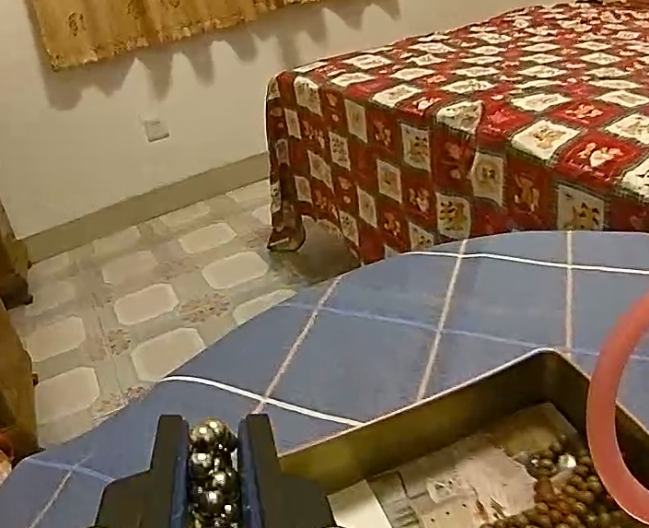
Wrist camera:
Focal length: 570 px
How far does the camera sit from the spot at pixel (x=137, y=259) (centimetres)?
roughly 195 centimetres
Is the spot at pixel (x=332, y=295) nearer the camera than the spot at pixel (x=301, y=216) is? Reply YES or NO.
YES
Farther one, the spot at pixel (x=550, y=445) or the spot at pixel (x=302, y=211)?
the spot at pixel (x=302, y=211)
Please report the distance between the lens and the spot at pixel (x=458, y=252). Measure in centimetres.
roughly 46 centimetres
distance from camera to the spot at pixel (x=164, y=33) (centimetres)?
roughly 194 centimetres
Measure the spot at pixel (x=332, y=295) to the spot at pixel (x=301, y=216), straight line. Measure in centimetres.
roughly 129 centimetres
